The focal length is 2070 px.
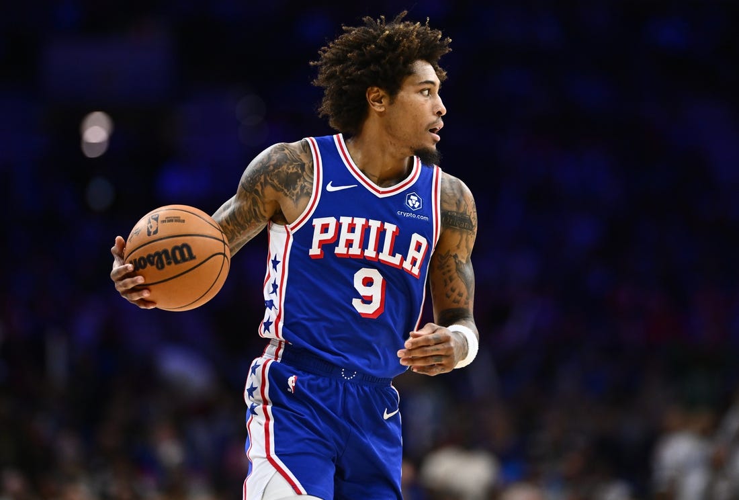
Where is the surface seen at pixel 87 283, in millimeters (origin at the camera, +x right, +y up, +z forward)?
(-3605, -433, 26406)

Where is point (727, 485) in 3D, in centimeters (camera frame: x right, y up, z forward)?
(334, -220, 1930)

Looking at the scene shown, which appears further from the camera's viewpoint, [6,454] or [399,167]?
[6,454]

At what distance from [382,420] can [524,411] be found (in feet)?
50.5

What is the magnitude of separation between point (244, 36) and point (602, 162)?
22.1ft

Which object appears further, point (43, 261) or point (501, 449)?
point (43, 261)

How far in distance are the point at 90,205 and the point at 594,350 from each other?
26.9 ft

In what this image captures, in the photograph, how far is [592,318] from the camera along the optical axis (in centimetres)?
2689

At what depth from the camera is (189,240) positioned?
9.03 m

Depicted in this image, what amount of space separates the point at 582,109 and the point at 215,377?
415 inches

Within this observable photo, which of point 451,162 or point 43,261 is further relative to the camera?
point 451,162

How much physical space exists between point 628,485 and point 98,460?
18.1ft

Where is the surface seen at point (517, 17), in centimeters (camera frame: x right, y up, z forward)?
(247, 388, 3453)

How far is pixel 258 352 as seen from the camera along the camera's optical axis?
25.8 m

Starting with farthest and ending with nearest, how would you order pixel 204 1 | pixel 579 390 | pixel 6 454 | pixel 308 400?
pixel 204 1, pixel 579 390, pixel 6 454, pixel 308 400

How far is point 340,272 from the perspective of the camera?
30.3 ft

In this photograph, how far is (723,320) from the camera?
2672 centimetres

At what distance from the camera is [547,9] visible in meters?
35.0

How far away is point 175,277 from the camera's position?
8.95 metres

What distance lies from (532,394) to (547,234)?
5.05 metres

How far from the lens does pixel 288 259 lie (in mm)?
9320

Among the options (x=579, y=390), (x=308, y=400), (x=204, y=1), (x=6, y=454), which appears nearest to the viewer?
(x=308, y=400)

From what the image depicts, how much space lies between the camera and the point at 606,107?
33.4m
